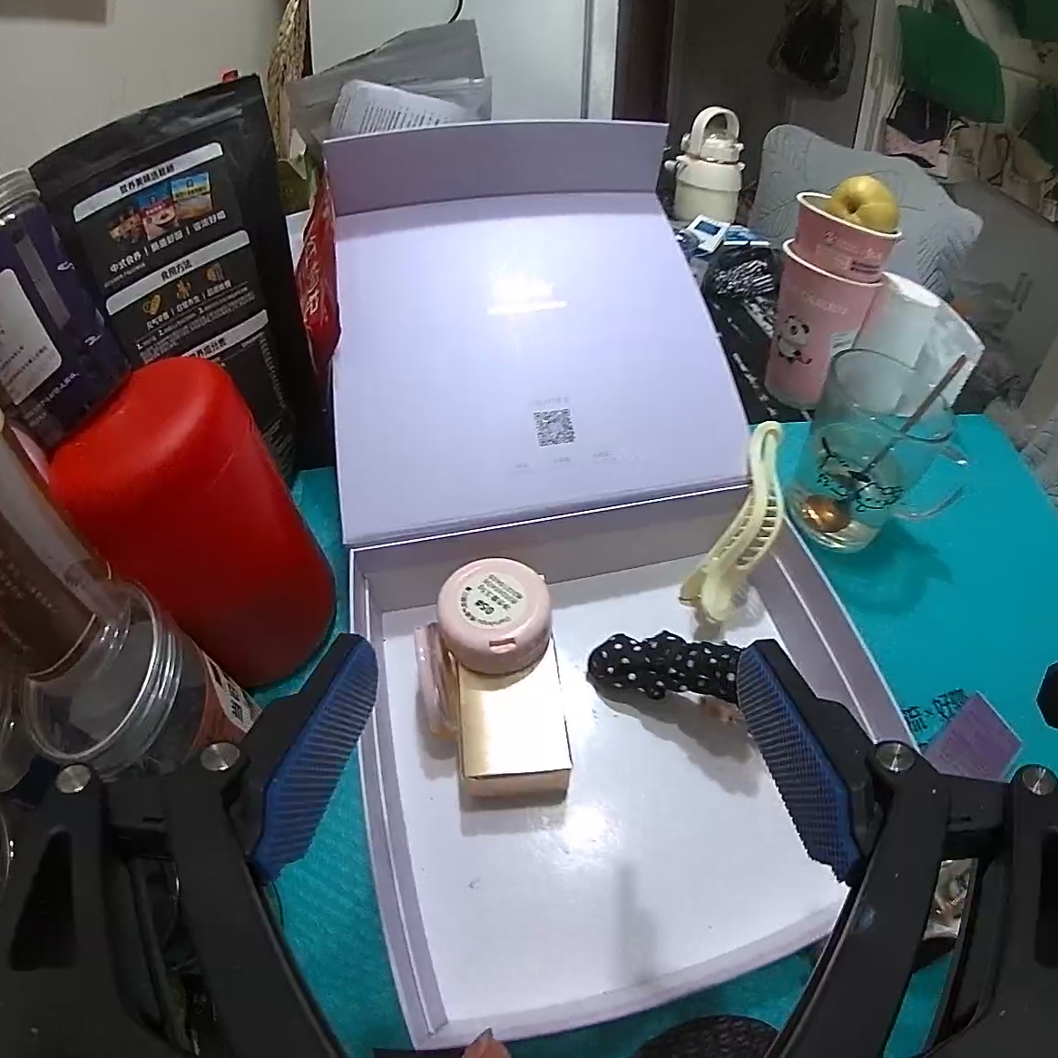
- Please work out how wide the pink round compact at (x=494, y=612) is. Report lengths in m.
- 0.047 m
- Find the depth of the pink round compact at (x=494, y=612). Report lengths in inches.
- 8.8 in
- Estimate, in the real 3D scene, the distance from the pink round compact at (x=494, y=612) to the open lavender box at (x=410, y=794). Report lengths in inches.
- 3.8 in
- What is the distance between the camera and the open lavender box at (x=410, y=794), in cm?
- 22.1 cm
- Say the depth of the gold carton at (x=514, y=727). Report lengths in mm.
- 212 mm
